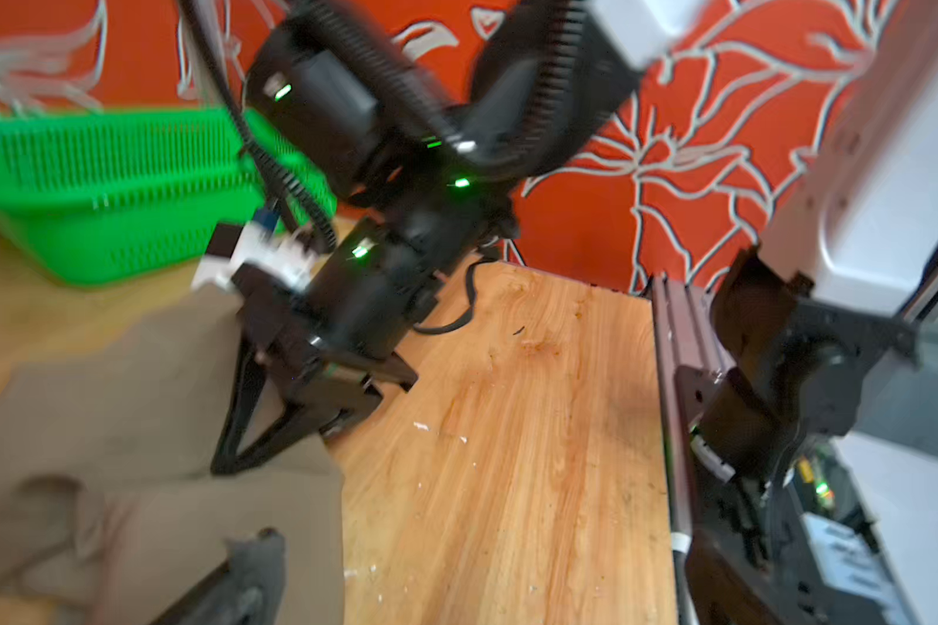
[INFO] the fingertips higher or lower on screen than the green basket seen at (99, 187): lower
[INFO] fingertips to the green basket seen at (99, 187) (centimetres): 41.5
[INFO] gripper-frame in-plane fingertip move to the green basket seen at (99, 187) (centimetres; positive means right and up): [-31.3, 3.8]
